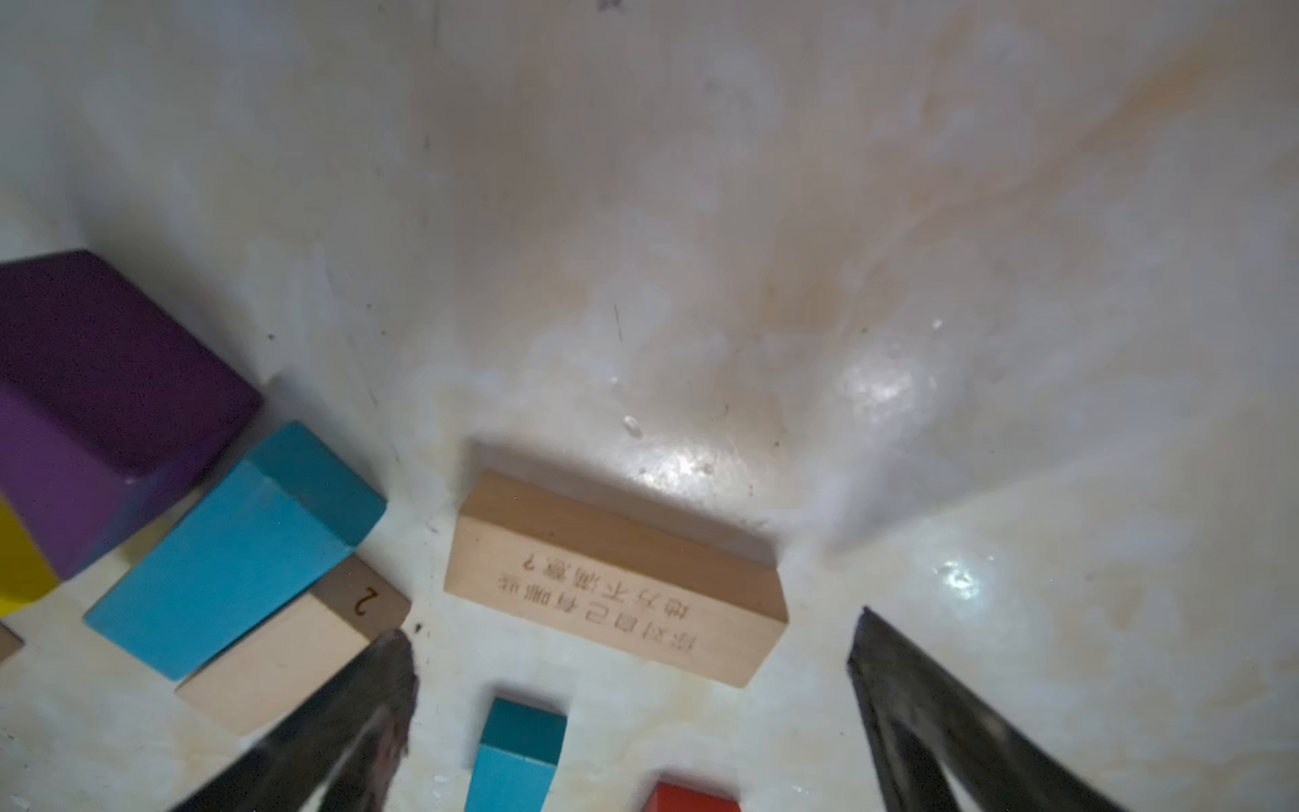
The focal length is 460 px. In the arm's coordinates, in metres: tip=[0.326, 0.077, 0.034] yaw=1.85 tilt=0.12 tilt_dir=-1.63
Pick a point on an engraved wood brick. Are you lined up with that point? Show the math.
Engraved wood brick: pixel (557, 562)
Going straight down, the gripper lands at: (643, 613)
Gap right in the image ≈ -0.019 m
Gap up in the image ≈ 0.013 m
Image right, in the arm's axes = (cos(yaw), sin(yaw)) = (cos(1.85), sin(1.85)) = (-0.276, 0.961)
Image up, in the arm's axes = (-sin(yaw), cos(yaw)) = (-0.961, -0.276)
Move = gap right * image right + gap up * image up = -0.019 * (-0.276, 0.961) + 0.013 * (-0.961, -0.276) = (-0.007, -0.022) m
Goal = tip + move = (0.326, 0.077) + (-0.007, -0.022) = (0.319, 0.055) m
Length of the move = sqrt((-0.007)^2 + (-0.022)^2) = 0.023 m
Lined up (within 0.02 m)? 0.023 >= 0.02, so no
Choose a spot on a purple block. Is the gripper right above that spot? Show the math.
Purple block: pixel (124, 407)
Going straight down, the gripper lands at: (643, 613)
Gap right in the image ≈ -0.098 m
Gap up in the image ≈ 0.048 m
Image right, in the arm's axes = (cos(yaw), sin(yaw)) = (cos(1.85), sin(1.85)) = (-0.276, 0.961)
Image up, in the arm's axes = (-sin(yaw), cos(yaw)) = (-0.961, -0.276)
Move = gap right * image right + gap up * image up = -0.098 * (-0.276, 0.961) + 0.048 * (-0.961, -0.276) = (-0.019, -0.107) m
Goal = tip + move = (0.326, 0.077) + (-0.019, -0.107) = (0.307, -0.030) m
Length of the move = sqrt((-0.019)^2 + (-0.107)^2) = 0.109 m
Lined up (within 0.02 m)? 0.109 >= 0.02, so no
